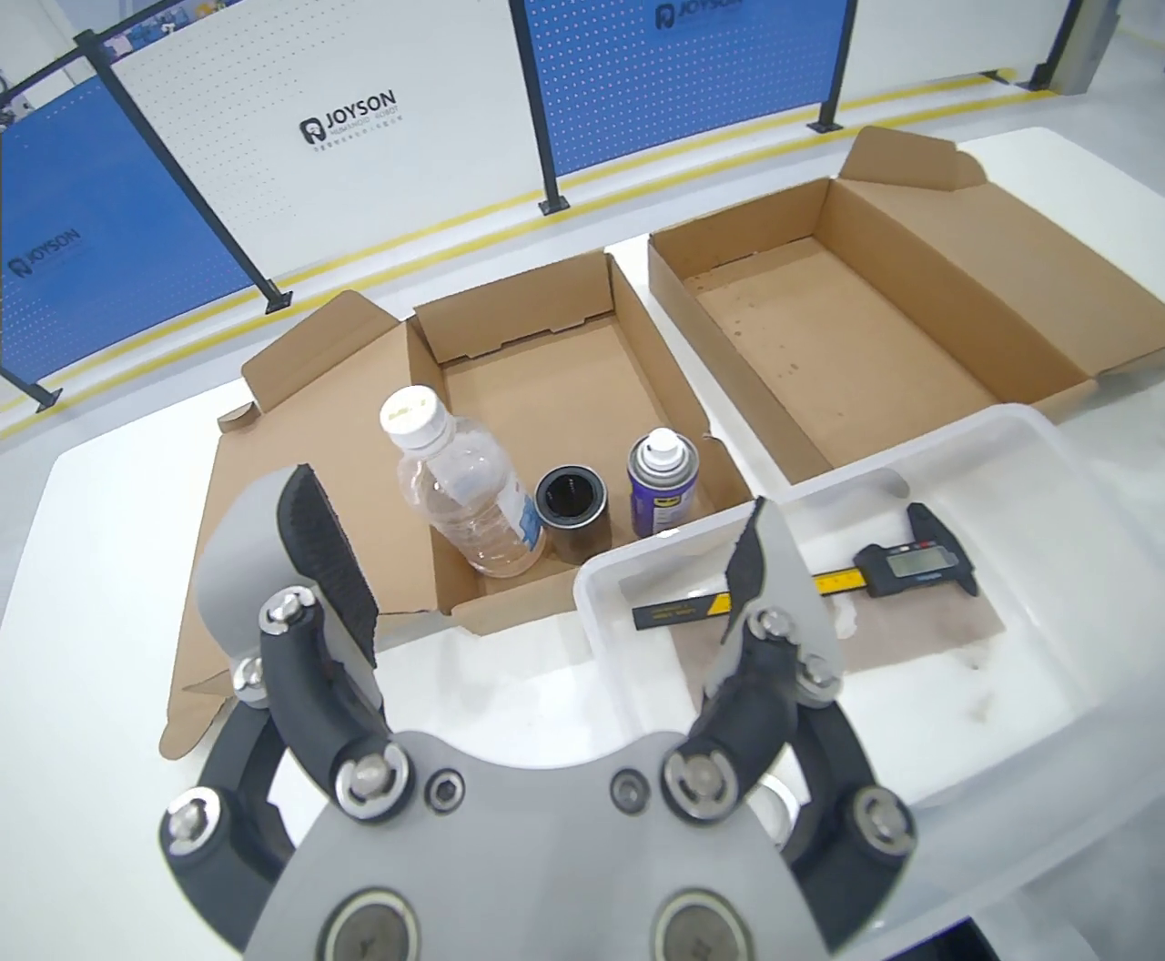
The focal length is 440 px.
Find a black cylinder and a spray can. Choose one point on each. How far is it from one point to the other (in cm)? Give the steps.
Black cylinder: at (572, 510), depth: about 31.8 cm
Spray can: at (664, 487), depth: about 26.5 cm
Gap in the image plane: about 5.6 cm
Depth gap = 31.8 - 26.5 = 5.3 cm
Straight-line distance = sqrt(gap in the image plane^2 + depth gap^2) = sqrt(5.6^2 + 5.3^2) = 7.7 cm
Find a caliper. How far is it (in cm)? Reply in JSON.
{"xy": [917, 564], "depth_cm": 28.5}
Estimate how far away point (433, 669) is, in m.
0.328
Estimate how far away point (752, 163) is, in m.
2.068
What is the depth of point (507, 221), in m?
2.116
